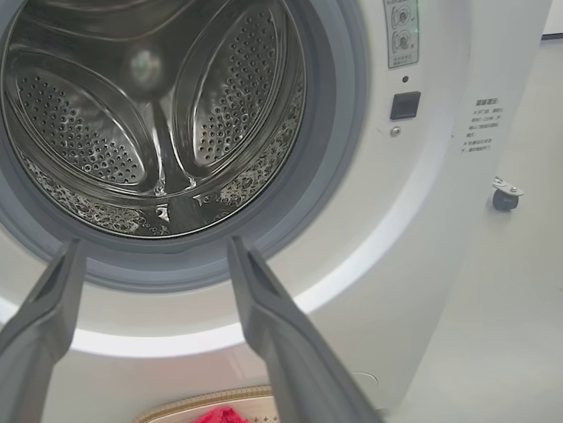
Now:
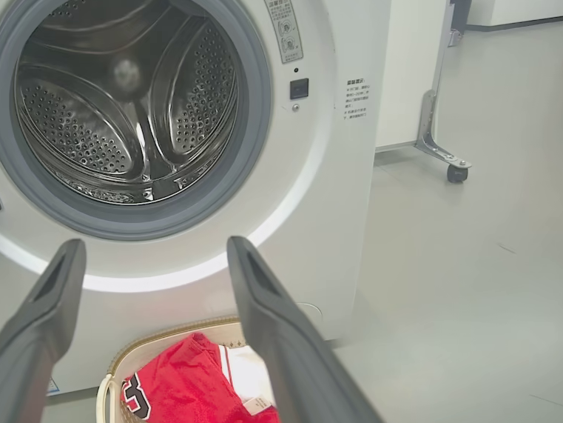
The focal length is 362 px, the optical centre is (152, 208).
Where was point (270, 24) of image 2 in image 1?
[380, 10]
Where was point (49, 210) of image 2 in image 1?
[40, 250]
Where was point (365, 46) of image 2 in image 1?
[514, 52]
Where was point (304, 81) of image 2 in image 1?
[413, 96]
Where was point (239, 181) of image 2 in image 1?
[301, 225]
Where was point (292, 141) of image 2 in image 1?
[382, 176]
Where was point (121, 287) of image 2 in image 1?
[131, 350]
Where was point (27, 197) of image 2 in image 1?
[11, 232]
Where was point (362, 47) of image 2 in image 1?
[510, 53]
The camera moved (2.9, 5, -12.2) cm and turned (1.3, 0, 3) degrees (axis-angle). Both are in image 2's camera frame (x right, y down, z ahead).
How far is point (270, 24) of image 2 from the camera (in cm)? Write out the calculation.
Match in image 1: (380, 10)
Lens distortion: too large to triangulate
Estimated depth ≈ 36.7 cm
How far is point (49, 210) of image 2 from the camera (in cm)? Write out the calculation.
Match in image 1: (40, 250)
Lens distortion: small
With the camera's turn undone = (40, 250) rotated by (-1.3, 0, -3) degrees = (42, 264)
Parallax in y = 264 − 210 = 54 px
Pixels from centre = 264 − 208 = 56 px
Depth = (focal length × move down − pixels from centre × move ahead) / parallax = (362 × 5 − 56 × (-12.2)) / 54 = (1810 − (-683.2)) / 54 = 2493.2 / 54 = 46.2 cm
